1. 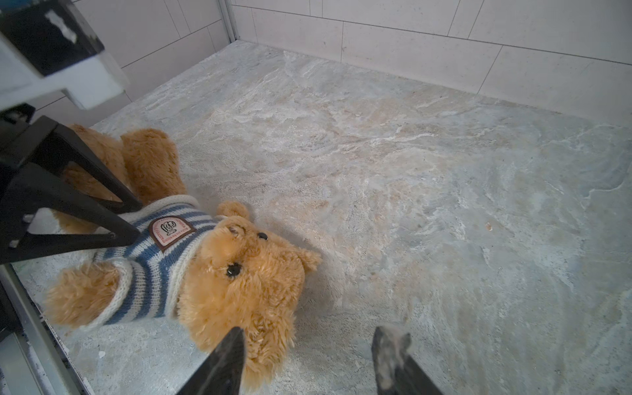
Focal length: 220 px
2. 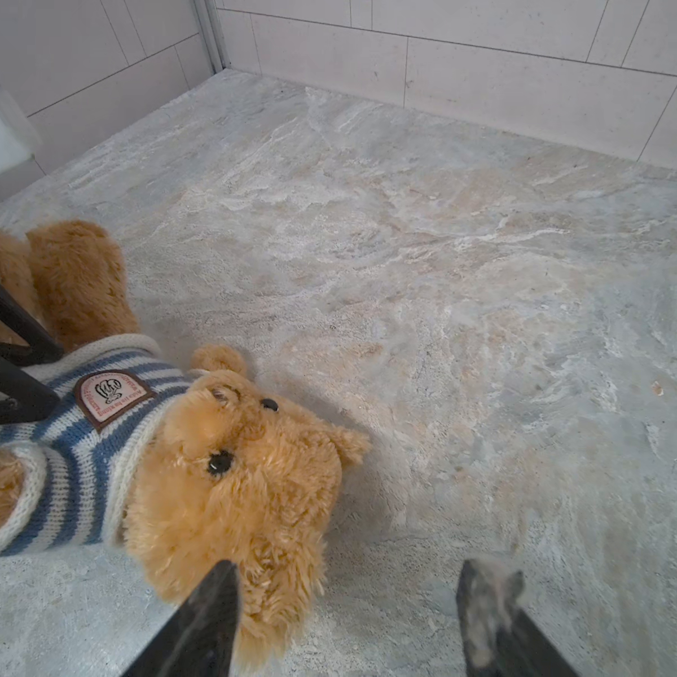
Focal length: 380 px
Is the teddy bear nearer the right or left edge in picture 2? left
